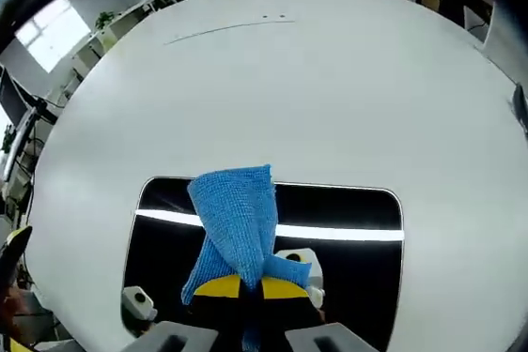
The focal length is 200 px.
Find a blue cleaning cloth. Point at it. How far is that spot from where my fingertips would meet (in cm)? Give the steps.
Where the fingertips would meet: pixel (256, 268), depth ≈ 12.8 cm
Blue cleaning cloth: pixel (234, 199), depth ≈ 11.1 cm
Forward = object depth − fingertip depth = 11.1 − 12.8 = -1.7 cm
Right of the fingertips ≈ -1.4 cm
Down from the fingertips ≈ -4.9 cm
Distance = √(forward² + right² + down²) = √((-1.7)² + (-1.4)² + (-4.9)²) = 5.4 cm
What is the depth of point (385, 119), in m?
0.14
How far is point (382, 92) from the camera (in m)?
0.16
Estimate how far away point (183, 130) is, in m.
0.20
